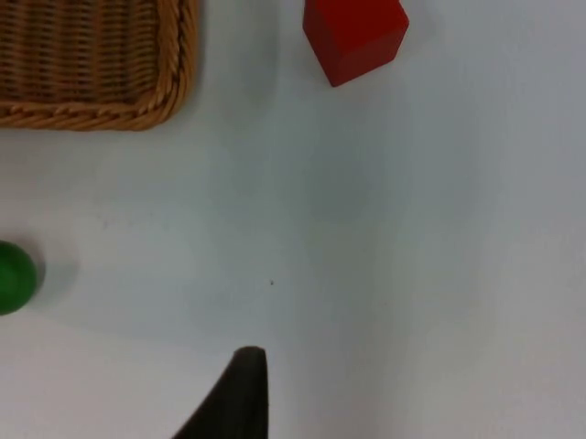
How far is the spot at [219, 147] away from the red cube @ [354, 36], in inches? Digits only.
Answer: 4.3
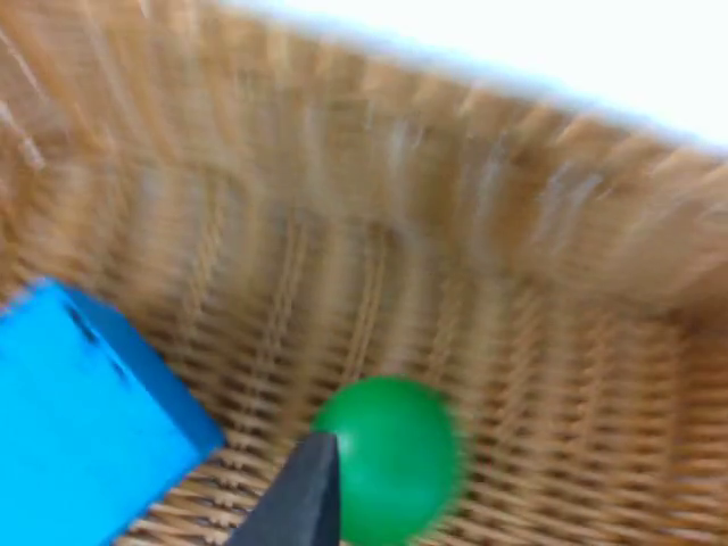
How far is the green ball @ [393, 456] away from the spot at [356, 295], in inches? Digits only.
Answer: 2.5
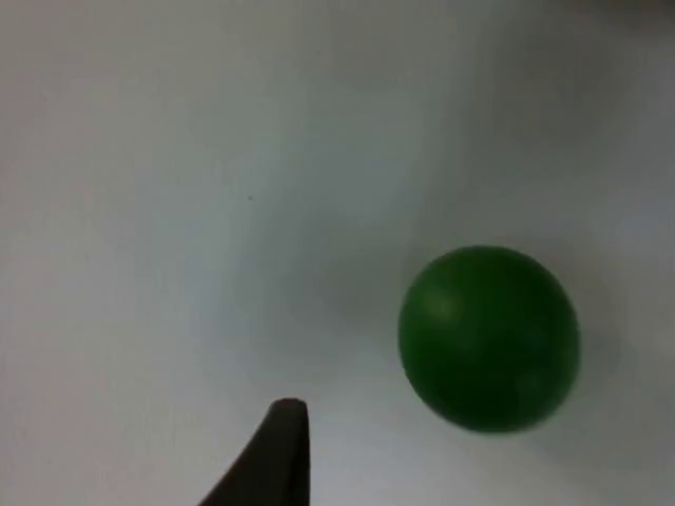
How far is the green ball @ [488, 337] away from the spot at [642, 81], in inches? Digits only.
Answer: 3.7
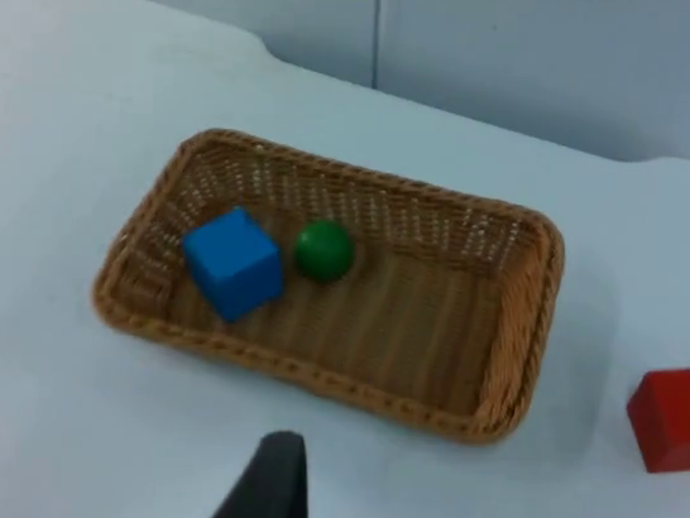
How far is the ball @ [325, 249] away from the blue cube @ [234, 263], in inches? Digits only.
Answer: 2.7
